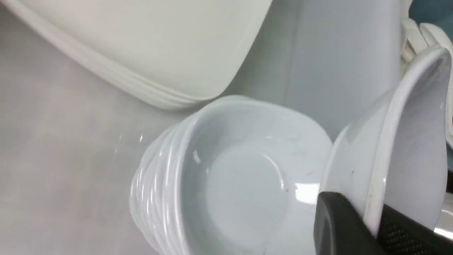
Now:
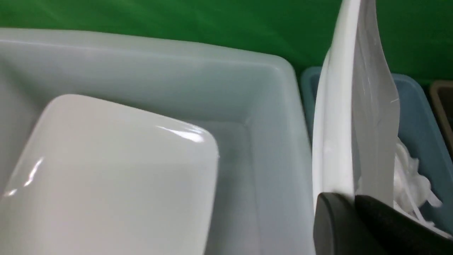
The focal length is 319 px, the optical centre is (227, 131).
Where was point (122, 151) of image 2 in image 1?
out of view
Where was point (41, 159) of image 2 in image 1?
out of view
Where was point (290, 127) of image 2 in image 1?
out of view
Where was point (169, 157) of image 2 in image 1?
out of view
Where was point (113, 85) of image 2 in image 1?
out of view
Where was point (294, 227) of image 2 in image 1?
[359, 70]
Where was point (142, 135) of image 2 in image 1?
out of view
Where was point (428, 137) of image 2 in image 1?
out of view
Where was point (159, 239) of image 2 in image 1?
[197, 33]
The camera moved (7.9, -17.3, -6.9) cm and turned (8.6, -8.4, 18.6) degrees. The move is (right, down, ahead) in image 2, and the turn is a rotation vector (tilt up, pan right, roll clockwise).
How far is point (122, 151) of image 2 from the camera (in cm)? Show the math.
In image 1: out of view, so can't triangulate
Depth: about 42.4 cm
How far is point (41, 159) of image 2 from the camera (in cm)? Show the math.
In image 1: out of view, so can't triangulate
Depth: about 38.8 cm
